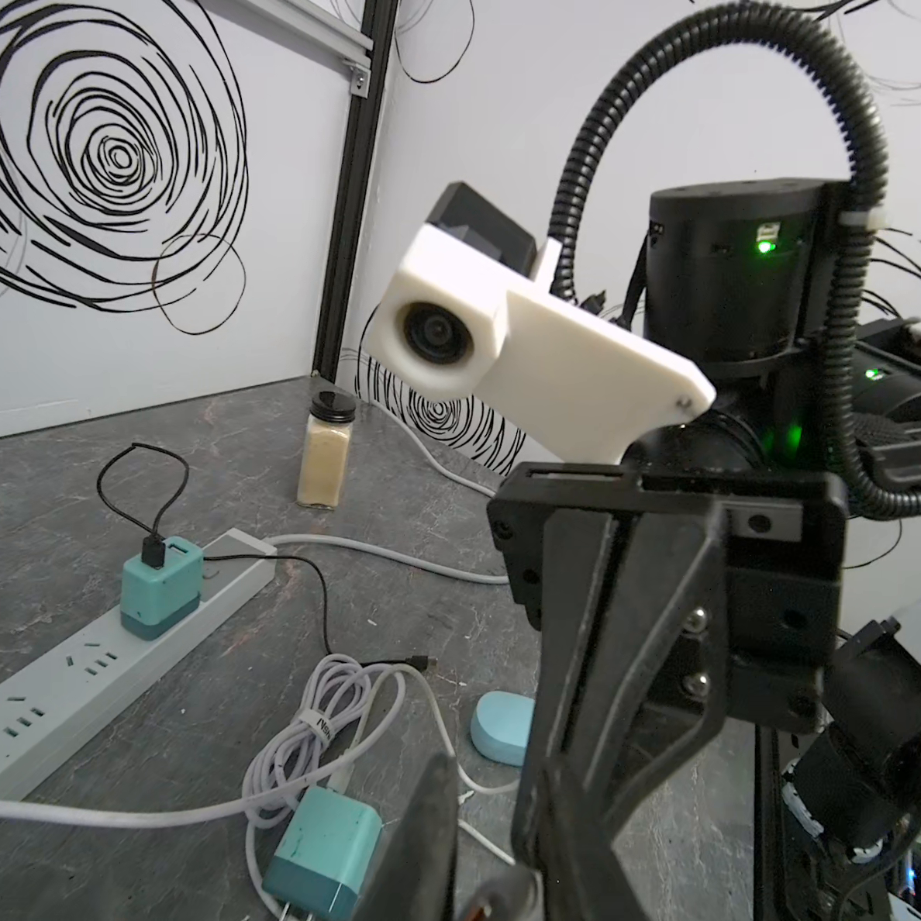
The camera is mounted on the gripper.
Should the operator aim the camera further left or right to frame the loose teal charger in the middle? -> left
Would shifting the gripper slightly leftward, as seen by the camera, bring it nearer to the loose teal charger? -> yes
